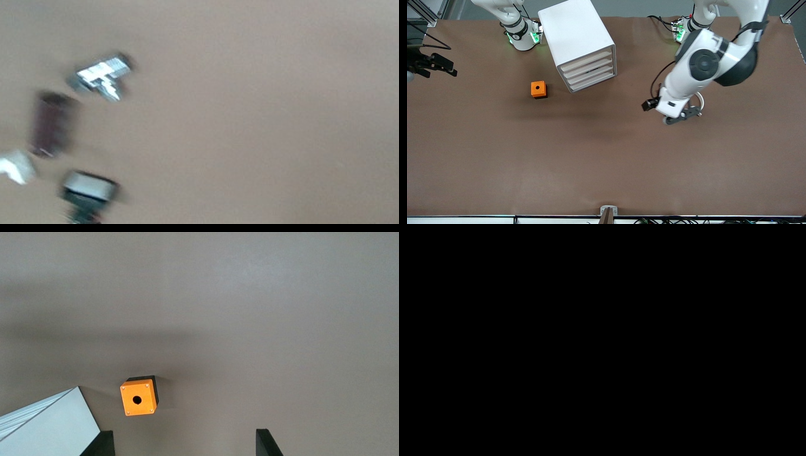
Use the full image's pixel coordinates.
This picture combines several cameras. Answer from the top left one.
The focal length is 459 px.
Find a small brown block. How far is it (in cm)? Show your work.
Position in the image: (50, 123)
Edge pixels: (47, 157), (56, 93)
Size in the image = sqrt((56 - 47)**2 + (157 - 93)**2) = 65 px
Real size ~ 6.6 cm
Depth = focal length * real size / size in the image = 459 * 6.6 / 65 = 46.6 cm
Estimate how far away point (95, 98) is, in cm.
46.5
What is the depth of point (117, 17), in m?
0.441
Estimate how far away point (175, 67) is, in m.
0.457
